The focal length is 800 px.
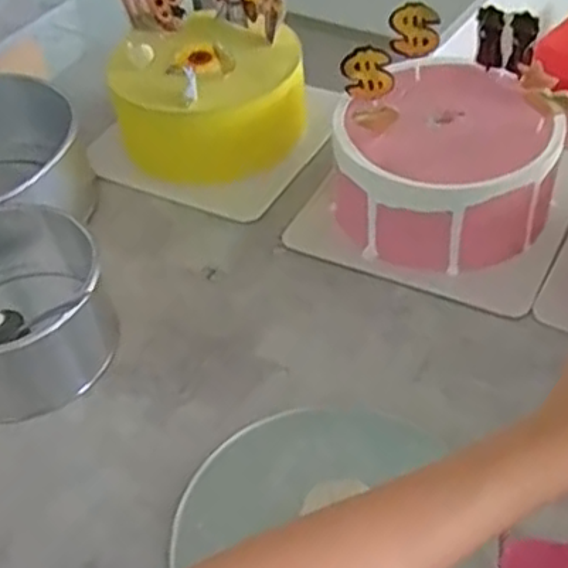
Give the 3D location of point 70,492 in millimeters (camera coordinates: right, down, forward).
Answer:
(-139, 135, 518)

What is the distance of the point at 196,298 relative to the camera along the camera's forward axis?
635 mm

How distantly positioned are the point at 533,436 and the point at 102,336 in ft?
1.165

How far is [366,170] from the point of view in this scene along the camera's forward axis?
61.0cm

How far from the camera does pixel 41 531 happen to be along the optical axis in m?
0.502

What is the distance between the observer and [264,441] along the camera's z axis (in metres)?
0.535

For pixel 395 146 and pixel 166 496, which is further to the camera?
pixel 395 146

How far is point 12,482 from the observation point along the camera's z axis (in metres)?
0.531

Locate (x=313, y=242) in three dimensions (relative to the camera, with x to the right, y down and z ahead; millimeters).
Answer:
(25, -34, 668)

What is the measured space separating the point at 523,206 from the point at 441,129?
8.6cm

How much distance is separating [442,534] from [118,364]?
0.332 metres

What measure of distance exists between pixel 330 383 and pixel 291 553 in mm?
270

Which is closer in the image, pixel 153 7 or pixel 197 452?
pixel 197 452

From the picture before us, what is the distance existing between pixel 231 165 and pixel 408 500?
460 millimetres

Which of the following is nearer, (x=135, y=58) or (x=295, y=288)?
(x=295, y=288)

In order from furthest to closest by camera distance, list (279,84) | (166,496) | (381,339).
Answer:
(279,84), (381,339), (166,496)

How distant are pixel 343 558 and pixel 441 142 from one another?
38.6cm

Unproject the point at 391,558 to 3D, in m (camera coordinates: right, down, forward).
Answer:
(0.042, 0.108, 0.314)

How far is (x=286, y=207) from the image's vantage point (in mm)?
704

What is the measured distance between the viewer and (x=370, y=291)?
0.619 metres

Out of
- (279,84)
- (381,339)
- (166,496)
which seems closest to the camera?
(166,496)

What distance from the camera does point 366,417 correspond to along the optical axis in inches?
21.44

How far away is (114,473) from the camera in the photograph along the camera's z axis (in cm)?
52.5
